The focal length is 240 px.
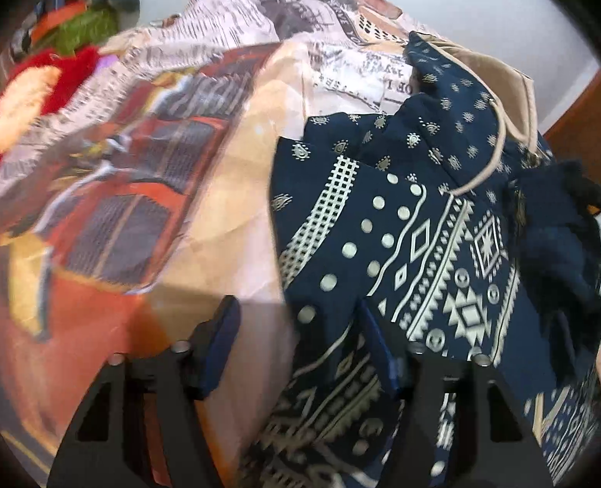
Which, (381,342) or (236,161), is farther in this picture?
(236,161)

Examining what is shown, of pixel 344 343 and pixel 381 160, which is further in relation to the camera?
pixel 381 160

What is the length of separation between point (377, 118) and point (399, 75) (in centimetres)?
5.1

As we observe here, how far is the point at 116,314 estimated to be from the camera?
7.3cm

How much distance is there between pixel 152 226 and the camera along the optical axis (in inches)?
3.82

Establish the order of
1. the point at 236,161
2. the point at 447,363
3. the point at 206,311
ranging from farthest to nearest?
the point at 236,161 > the point at 206,311 > the point at 447,363

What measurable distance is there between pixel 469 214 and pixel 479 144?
5.8 cm

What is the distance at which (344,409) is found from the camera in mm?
97

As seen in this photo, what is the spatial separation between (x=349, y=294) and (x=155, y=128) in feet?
0.484

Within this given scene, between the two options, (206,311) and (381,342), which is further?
(206,311)

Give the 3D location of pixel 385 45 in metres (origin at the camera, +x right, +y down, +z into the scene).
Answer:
(0.118, -0.274, 0.225)

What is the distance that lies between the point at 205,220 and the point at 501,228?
0.203 m

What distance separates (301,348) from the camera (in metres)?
0.113

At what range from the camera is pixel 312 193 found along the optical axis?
0.131 meters

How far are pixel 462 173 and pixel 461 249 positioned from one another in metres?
0.055

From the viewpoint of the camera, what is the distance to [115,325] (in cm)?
7.1

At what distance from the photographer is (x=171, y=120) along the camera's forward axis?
4.50 inches

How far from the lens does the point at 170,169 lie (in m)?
0.111

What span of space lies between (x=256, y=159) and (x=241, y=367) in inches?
4.52

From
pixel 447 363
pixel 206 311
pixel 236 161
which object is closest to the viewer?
pixel 447 363

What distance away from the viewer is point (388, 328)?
0.088 meters

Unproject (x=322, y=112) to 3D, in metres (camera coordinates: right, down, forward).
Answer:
(0.016, -0.094, 0.150)

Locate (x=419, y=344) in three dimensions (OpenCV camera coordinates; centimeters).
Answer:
(4.5, 3.8, 7.5)
